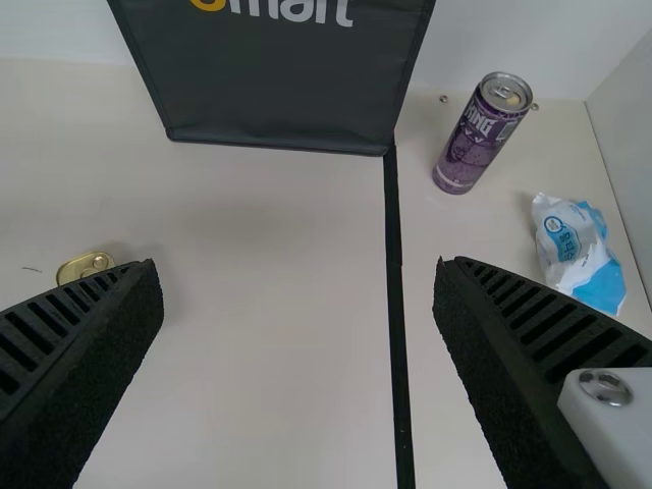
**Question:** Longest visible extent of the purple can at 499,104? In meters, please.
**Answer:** 0.154 metres

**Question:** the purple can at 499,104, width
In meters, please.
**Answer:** 0.053 metres

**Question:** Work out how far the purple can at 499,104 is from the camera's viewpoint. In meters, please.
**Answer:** 0.395 metres

